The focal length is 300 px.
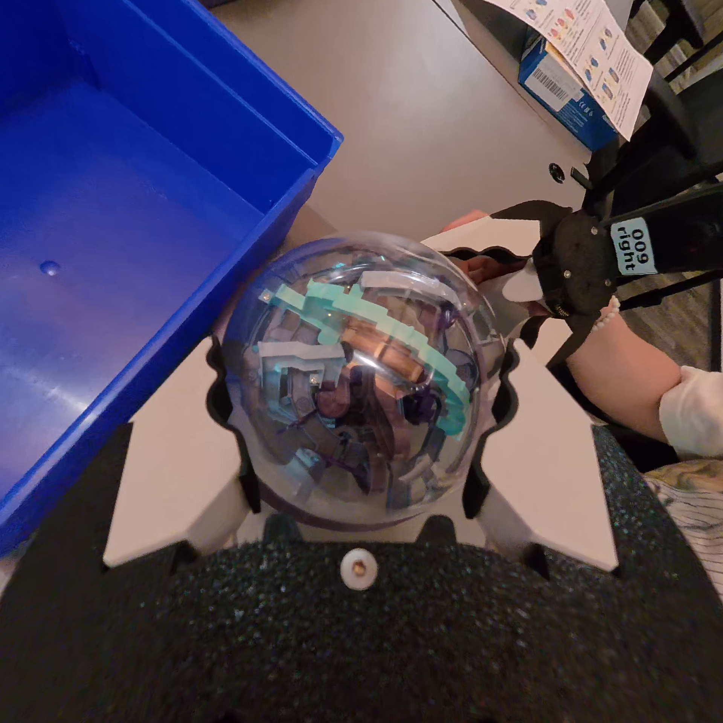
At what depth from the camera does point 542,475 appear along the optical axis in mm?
70

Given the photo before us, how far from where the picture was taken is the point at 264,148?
0.684 feet

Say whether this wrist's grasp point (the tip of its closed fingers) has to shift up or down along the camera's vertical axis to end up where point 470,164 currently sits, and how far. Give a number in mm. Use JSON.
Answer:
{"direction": "up", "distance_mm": 239}

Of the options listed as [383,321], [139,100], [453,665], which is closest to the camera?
[453,665]

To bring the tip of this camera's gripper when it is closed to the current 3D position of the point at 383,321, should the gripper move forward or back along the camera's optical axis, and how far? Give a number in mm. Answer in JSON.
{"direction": "back", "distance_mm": 35}

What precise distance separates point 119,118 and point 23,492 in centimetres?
27.0

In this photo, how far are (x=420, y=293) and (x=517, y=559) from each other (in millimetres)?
94

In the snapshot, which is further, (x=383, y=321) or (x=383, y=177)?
(x=383, y=177)

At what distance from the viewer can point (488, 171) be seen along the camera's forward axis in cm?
40.2

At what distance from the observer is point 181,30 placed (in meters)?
0.17

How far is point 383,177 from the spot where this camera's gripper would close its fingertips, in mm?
254

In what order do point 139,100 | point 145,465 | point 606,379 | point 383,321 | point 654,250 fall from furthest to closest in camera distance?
point 606,379 > point 139,100 > point 654,250 > point 383,321 > point 145,465

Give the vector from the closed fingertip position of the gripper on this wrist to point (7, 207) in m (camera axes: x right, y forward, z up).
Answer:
(-0.224, 0.039, 0.083)

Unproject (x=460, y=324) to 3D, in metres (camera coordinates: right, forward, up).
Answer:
(0.042, 0.128, 0.016)

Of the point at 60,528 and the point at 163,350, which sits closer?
the point at 60,528

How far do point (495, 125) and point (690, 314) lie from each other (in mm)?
2864

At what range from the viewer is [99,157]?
0.716ft

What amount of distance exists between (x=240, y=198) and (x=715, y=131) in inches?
47.46

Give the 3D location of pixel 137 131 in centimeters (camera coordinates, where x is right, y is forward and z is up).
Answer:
(-17.2, 23.2, 17.6)

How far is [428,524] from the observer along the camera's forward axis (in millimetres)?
60

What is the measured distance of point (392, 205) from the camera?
32.3 cm

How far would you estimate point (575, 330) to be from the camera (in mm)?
230

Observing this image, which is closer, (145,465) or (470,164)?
(145,465)

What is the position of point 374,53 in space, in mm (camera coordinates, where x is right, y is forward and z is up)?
(15, 358, 364)

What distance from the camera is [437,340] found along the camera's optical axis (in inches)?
4.80

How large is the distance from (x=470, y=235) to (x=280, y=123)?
5.49 inches

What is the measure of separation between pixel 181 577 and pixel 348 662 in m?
0.03
